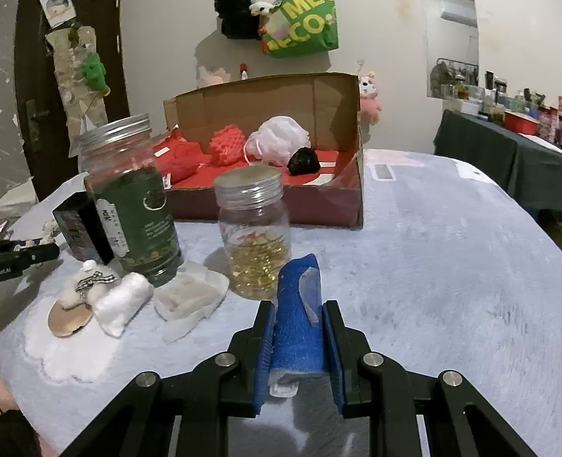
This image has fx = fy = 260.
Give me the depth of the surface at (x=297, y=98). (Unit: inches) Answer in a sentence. In camera coordinates, the surface at (x=297, y=98) has a depth of 16 in.
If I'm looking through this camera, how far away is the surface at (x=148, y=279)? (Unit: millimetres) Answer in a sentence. The camera sees the surface at (x=148, y=279) at a depth of 182 mm.
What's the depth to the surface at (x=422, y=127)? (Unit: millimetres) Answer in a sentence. The depth of the surface at (x=422, y=127) is 1113 mm.
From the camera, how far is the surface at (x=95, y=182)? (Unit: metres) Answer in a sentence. The surface at (x=95, y=182) lies at roughly 0.15 m from the camera.
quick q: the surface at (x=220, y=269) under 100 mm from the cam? No.
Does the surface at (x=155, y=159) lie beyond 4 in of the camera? Yes.
